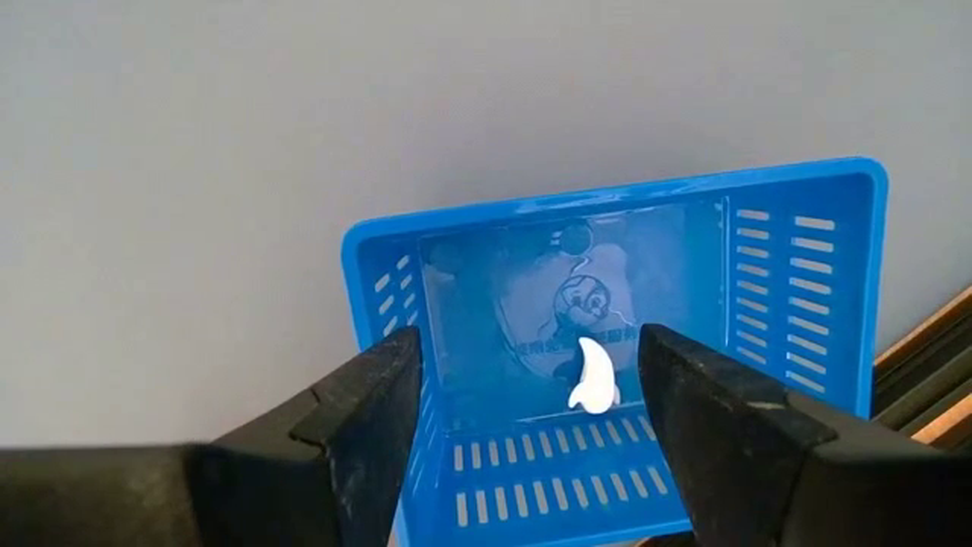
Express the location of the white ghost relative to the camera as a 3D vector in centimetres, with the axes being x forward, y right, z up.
(19.9, 4.5, -4.2)
